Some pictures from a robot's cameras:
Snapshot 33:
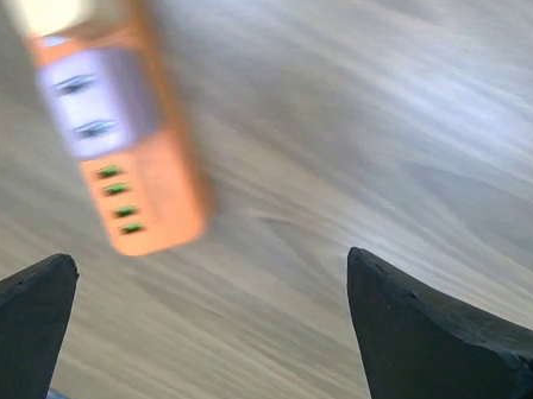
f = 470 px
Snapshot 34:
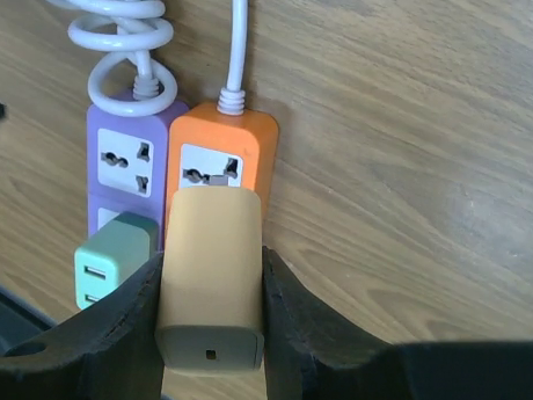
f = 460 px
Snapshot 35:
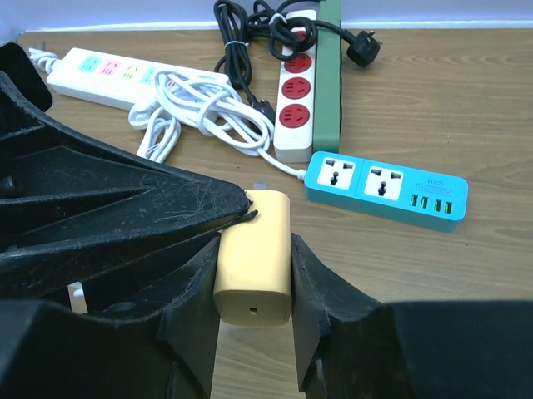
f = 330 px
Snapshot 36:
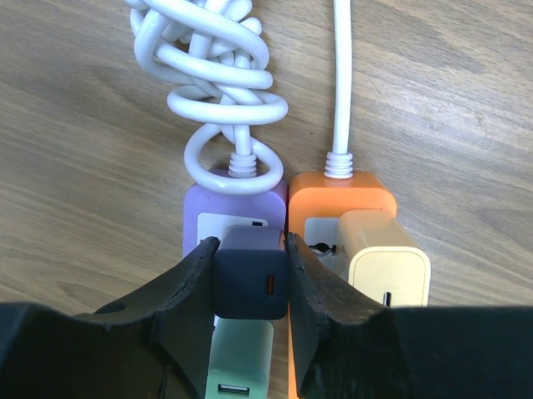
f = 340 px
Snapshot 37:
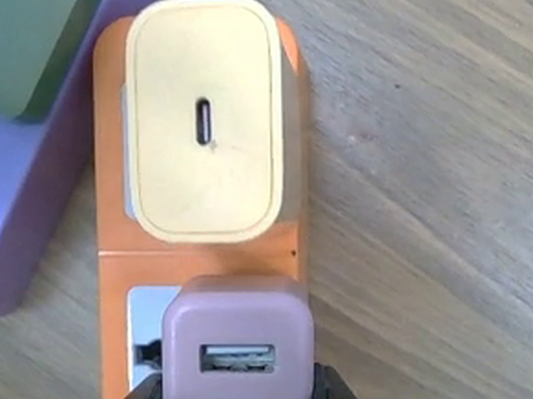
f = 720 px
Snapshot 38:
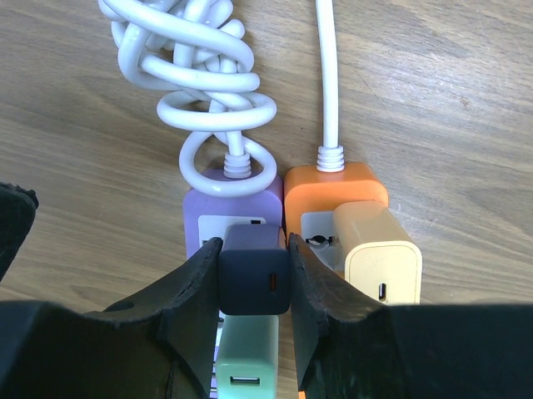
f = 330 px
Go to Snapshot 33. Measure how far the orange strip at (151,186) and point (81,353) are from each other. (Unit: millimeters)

About 141 mm apart.

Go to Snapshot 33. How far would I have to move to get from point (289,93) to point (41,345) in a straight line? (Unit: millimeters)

About 172 mm.

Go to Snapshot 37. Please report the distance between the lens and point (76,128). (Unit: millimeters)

Its depth is about 181 mm.

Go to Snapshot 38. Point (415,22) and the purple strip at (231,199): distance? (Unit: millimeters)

~118 mm

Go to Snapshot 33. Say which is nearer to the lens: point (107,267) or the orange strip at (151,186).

Closer: the orange strip at (151,186)

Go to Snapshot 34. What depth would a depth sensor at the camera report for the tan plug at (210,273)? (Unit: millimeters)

Maybe 118 mm.

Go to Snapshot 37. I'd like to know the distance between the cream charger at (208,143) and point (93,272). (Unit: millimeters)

Close to 91 mm.

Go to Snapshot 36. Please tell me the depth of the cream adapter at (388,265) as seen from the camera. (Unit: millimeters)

I'd say 113 mm.

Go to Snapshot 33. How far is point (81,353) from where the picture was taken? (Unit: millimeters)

294 mm, roughly.

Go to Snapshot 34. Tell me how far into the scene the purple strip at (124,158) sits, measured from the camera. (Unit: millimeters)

Close to 246 mm.

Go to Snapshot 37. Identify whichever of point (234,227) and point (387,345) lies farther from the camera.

Point (387,345) is the more distant one.

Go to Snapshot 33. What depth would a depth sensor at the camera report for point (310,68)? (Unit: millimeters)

That's 241 mm.

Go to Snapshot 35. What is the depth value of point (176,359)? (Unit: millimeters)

It's roughly 74 mm from the lens.

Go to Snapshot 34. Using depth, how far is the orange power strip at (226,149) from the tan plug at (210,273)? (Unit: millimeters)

It comes to 116 mm.

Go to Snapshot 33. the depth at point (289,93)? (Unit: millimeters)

Around 245 mm.

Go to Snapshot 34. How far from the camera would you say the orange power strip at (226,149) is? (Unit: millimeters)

The orange power strip at (226,149) sits about 225 mm away.

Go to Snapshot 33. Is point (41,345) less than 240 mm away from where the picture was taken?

Yes.

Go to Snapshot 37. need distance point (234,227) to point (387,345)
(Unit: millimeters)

About 83 mm, straight-line.

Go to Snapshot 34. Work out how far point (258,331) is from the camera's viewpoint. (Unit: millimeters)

The depth is 113 mm.

